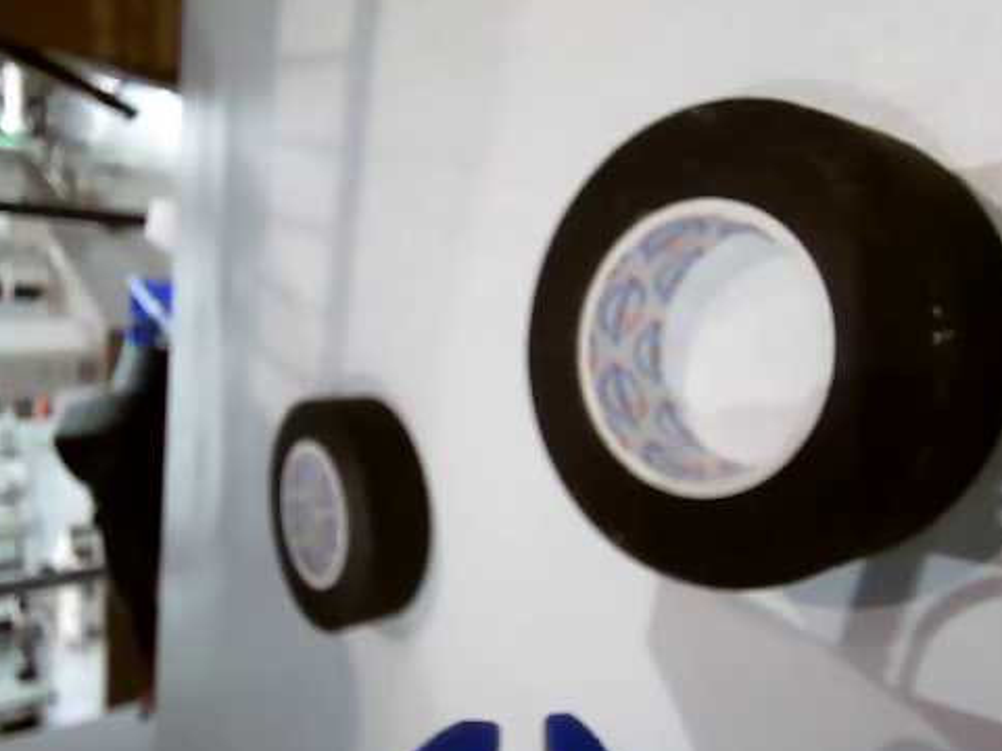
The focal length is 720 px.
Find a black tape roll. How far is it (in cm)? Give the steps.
Location: (345, 472)
Endpoints: (337, 400), (362, 622)
Apparent size = √((362 - 337)² + (622 - 400)²) = 223 px
Actual size ≈ 5.9 cm
Distance from the camera = focal length · actual size / apparent size = 720 · 5.9 / 223 = 19.0 cm
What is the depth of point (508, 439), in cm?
15.6
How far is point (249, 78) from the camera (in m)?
0.263
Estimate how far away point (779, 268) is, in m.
0.097
